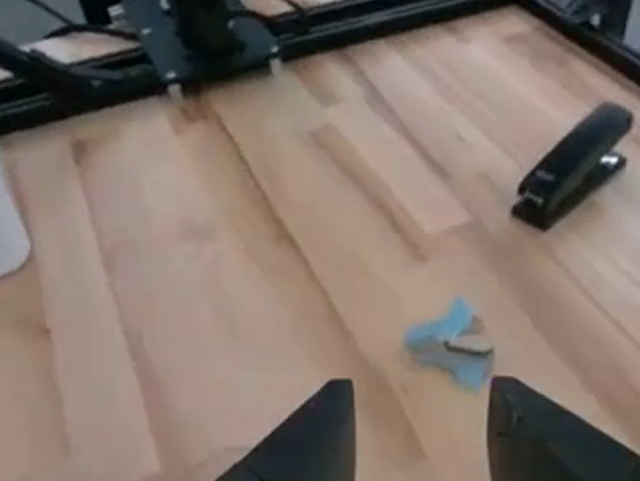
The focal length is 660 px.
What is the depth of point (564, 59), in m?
0.686
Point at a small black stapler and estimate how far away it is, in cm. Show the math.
Location: (580, 162)
Opposite edges: (525, 220), (630, 114)
Apparent span = √((630 - 525)² + (220 - 114)²) = 149 px
Actual span ≈ 12.1 cm
Distance from the camera = focal length × actual span / apparent span = 660 × 12.1 / 149 = 53.6 cm
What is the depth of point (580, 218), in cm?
51.3
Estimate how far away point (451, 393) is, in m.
0.405
